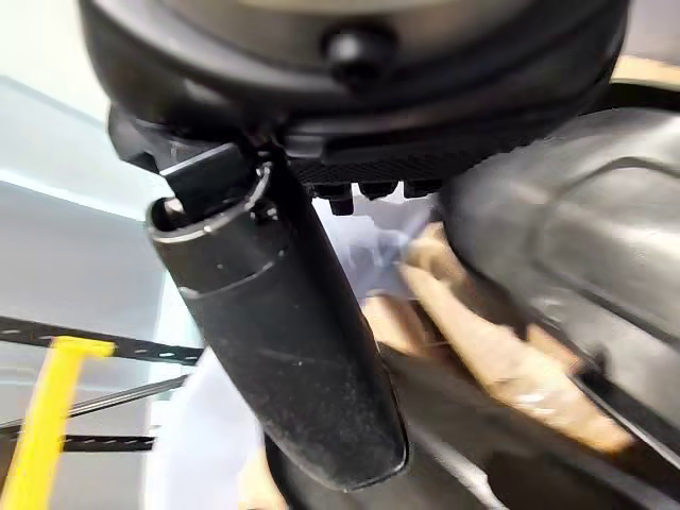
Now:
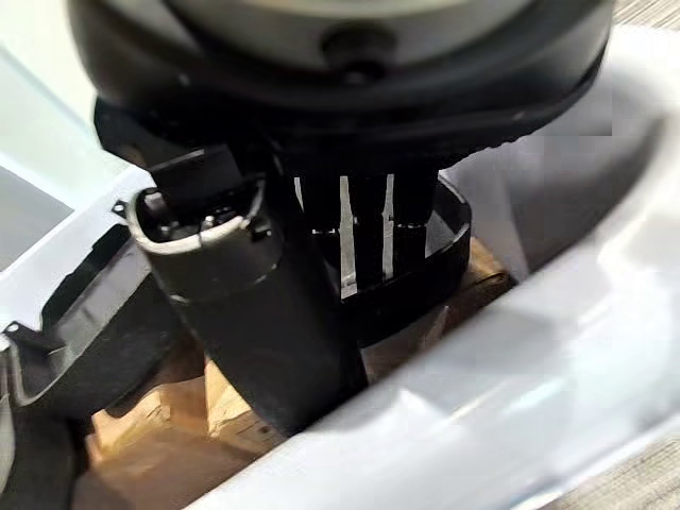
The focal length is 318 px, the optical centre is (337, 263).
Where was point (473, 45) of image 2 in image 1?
on the gripper
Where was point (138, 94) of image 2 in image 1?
on the gripper
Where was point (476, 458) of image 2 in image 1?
out of view
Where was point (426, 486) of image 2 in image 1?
out of view
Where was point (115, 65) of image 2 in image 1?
on the gripper
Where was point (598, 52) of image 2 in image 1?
on the gripper
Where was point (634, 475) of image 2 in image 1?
out of view
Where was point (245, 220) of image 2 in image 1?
moved
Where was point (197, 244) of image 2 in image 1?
moved
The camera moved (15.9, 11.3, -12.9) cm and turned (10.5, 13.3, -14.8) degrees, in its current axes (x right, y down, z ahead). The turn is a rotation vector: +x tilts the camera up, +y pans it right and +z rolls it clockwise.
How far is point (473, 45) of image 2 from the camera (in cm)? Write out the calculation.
Match in image 1: it moves with the camera, so can't triangulate
Depth by eye: about 4.6 cm
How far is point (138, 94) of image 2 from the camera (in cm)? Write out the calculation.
Match in image 1: it moves with the camera, so can't triangulate
Depth by eye: about 5.1 cm
